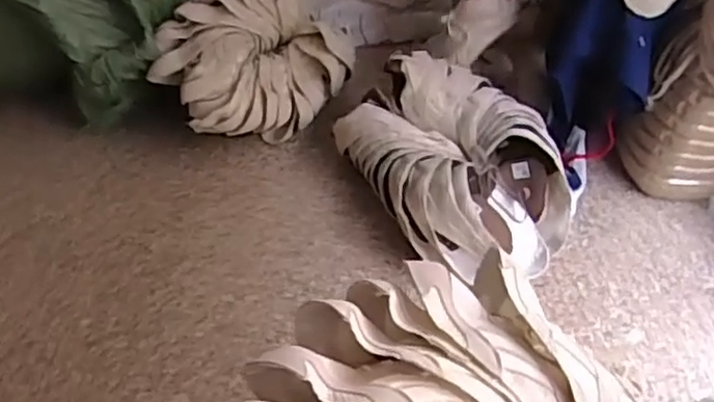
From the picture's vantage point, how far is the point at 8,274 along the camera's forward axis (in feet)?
3.467

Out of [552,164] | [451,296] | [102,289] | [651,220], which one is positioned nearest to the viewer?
[451,296]

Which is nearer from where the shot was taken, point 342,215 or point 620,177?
point 342,215

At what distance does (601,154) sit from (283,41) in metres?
0.667

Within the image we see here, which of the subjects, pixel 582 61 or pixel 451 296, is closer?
pixel 451 296

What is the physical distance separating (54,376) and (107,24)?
64.9cm

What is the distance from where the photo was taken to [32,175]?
4.035 feet

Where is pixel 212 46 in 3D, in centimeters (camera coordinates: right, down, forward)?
(-26.9, -28.7, 126.3)

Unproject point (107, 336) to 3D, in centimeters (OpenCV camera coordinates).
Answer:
(-36.7, 19.8, 98.8)

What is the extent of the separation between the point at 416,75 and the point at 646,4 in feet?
1.235

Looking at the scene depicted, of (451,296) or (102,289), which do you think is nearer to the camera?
(451,296)

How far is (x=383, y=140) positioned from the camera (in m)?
1.189

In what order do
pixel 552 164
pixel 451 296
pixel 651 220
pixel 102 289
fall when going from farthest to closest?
1. pixel 651 220
2. pixel 552 164
3. pixel 102 289
4. pixel 451 296

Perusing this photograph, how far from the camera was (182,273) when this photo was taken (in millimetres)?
1092

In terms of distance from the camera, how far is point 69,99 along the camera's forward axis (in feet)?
4.204

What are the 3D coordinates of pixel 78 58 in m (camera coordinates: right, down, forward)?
(-0.494, -0.252, 1.194)

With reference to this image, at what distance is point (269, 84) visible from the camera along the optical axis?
127.1 cm

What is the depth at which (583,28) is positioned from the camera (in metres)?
1.173

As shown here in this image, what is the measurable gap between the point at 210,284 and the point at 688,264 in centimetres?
81.0

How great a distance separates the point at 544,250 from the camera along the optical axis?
114.8cm

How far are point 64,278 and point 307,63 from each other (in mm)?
610

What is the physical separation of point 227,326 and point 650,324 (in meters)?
0.661

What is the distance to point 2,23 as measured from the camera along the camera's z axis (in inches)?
48.29
